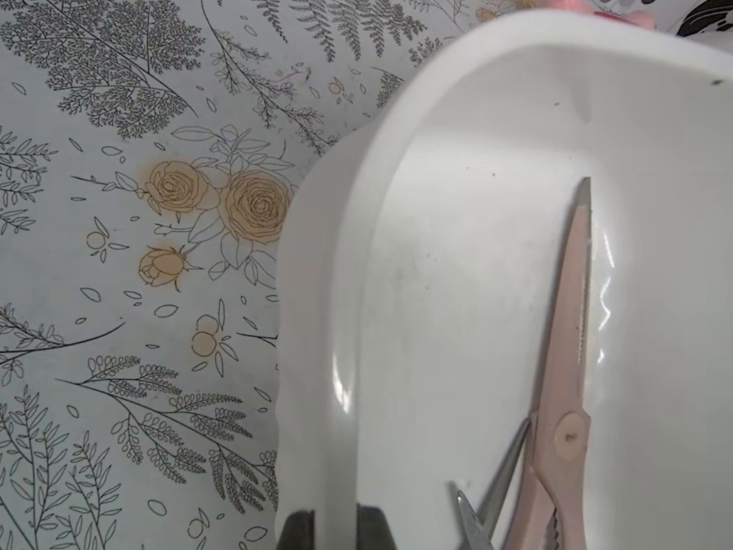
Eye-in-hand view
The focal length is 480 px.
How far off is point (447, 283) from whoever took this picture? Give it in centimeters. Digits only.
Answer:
15.3
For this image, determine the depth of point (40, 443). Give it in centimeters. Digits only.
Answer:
16.4
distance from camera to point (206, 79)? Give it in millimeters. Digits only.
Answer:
242
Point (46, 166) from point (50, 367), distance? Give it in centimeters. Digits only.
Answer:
8.2
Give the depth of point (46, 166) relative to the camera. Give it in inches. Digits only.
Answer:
7.7
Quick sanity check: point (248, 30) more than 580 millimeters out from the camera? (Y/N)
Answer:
N.
